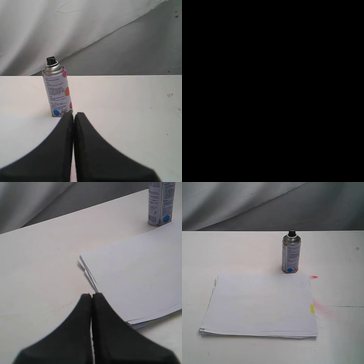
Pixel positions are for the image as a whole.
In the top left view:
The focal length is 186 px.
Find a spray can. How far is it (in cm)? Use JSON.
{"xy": [56, 93], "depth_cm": 46.8}
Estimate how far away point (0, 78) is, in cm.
85.1
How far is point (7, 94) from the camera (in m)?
0.686
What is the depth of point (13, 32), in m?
1.030
